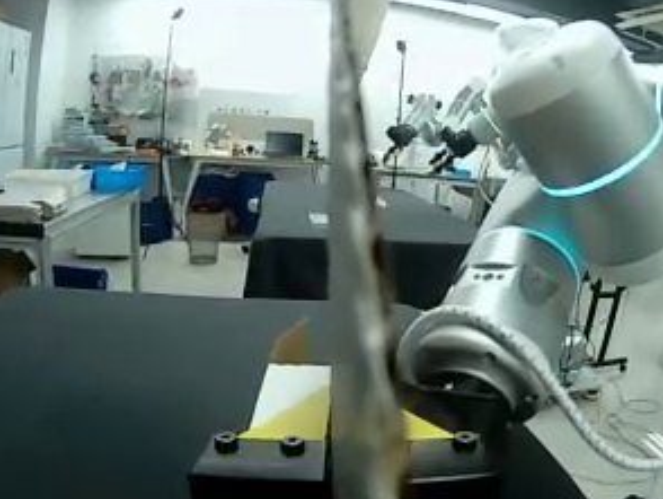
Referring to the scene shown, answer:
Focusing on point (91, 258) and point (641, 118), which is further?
point (91, 258)

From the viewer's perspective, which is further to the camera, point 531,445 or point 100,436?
point 531,445

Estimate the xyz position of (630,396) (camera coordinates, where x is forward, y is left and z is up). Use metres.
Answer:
(1.803, -1.368, -0.696)

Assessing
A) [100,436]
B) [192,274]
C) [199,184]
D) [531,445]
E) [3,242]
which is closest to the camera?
[100,436]

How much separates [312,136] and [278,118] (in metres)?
0.351

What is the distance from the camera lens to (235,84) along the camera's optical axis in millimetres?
4232

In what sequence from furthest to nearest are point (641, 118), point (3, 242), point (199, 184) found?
point (199, 184) > point (3, 242) > point (641, 118)

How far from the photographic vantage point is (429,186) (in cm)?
410.8

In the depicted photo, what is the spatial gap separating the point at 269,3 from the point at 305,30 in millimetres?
455

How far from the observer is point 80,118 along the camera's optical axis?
3963 mm

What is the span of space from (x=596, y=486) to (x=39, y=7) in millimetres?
5046

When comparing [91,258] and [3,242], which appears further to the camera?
[91,258]

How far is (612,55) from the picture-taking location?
247 millimetres

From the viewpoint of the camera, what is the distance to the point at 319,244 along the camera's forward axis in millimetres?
1188

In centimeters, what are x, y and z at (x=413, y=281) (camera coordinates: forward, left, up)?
(124.9, -21.8, -8.5)

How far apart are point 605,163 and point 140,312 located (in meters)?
0.615

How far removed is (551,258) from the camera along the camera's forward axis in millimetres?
331

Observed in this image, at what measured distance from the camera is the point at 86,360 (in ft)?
1.629

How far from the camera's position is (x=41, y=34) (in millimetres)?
3372

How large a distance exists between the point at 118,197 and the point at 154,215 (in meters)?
2.192

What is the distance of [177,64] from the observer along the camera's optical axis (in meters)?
4.133

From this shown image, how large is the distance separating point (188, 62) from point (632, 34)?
15.306 ft

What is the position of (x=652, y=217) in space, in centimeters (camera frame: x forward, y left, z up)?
(26.5, -21.5, 1.9)
